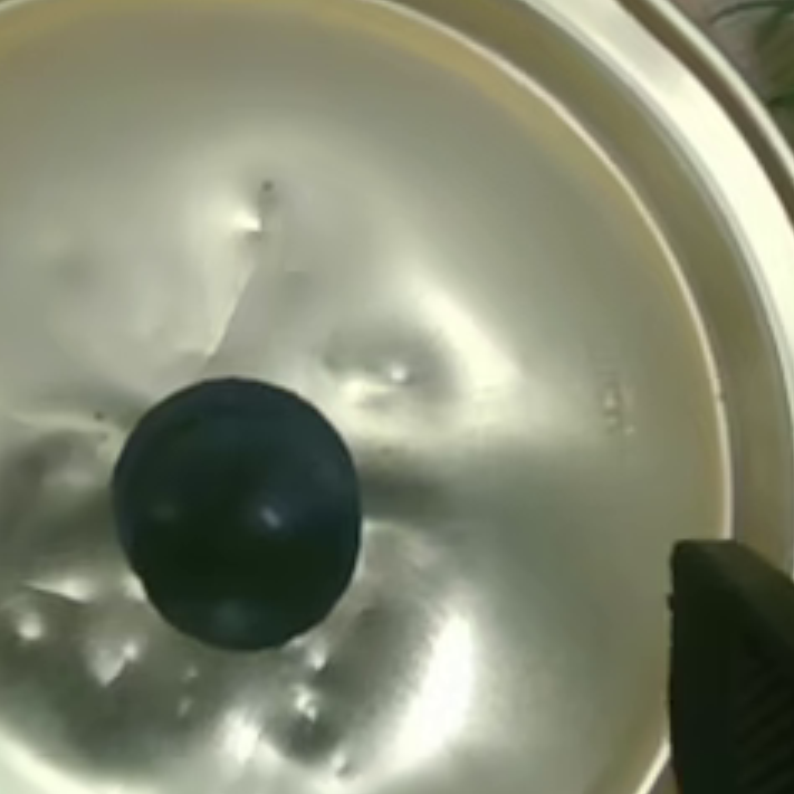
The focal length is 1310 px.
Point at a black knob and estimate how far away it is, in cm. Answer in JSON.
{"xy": [232, 487], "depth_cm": 13.5}
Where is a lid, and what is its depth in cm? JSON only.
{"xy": [85, 118], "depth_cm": 15.9}
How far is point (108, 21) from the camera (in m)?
0.161
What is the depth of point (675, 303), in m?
0.174
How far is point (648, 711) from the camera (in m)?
0.167
